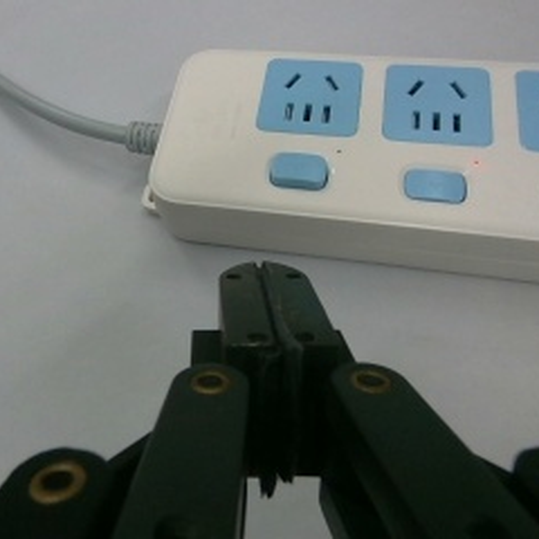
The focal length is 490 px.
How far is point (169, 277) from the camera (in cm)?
18.2
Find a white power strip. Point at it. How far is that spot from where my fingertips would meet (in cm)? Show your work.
Where the fingertips would meet: at (261, 302), depth: about 11.4 cm
White power strip: at (492, 169), depth: about 15.1 cm
Forward = object depth - fingertip depth = 15.1 - 11.4 = 3.7 cm
Right of the fingertips: about 7.5 cm
Down from the fingertips: about -3.9 cm
Distance = sqrt(forward^2 + right^2 + down^2) = sqrt(3.7^2 + 7.5^2 + (-3.9)^2) = 9.2 cm
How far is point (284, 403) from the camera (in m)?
0.08
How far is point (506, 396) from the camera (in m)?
0.15
